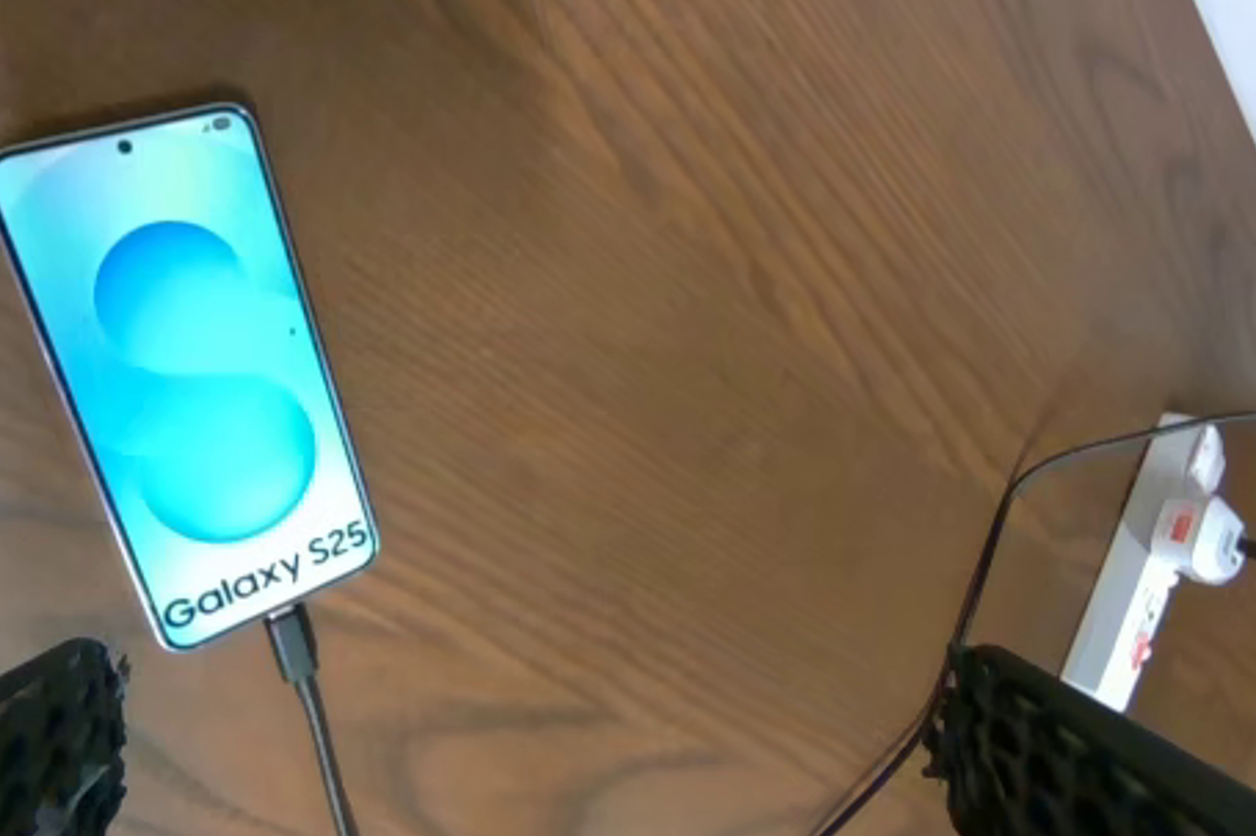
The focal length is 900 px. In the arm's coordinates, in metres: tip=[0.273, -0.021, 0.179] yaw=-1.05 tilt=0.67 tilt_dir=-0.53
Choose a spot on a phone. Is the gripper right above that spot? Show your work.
Phone: at (136, 202)
Where the gripper would land: (142, 420)
Gap right in the picture ≈ 0.001 m
Gap up in the picture ≈ 0.058 m
Picture right, in the arm's axes = (cos(yaw), sin(yaw)) = (cos(-1.05), sin(-1.05)) = (0.498, -0.867)
Picture up, in the arm's axes = (-sin(yaw), cos(yaw)) = (0.867, 0.498)
Move = gap right · picture right + gap up · picture up = 0.001 · (0.498, -0.867) + 0.058 · (0.867, 0.498) = (0.051, 0.028) m
Target = tip + move = (0.273, -0.021) + (0.051, 0.028) = (0.324, 0.007) m
Distance to move = √(0.051² + 0.028²) = 0.058 m
Lined up (within 0.02 m)? 0.058 ≥ 0.02, so no
